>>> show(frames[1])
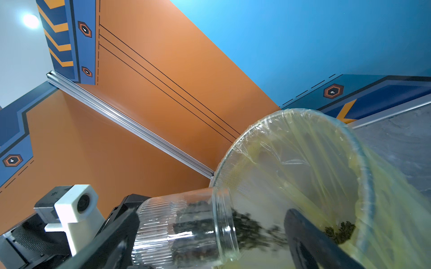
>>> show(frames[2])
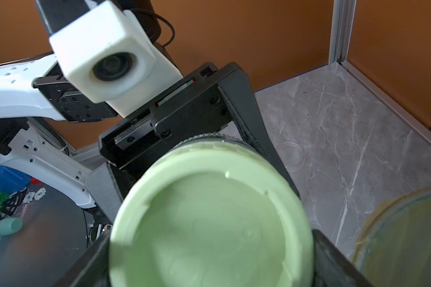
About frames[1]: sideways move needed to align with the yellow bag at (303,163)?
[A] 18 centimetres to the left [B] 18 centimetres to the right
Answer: B
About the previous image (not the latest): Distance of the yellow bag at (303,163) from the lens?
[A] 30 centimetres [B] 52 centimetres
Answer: A
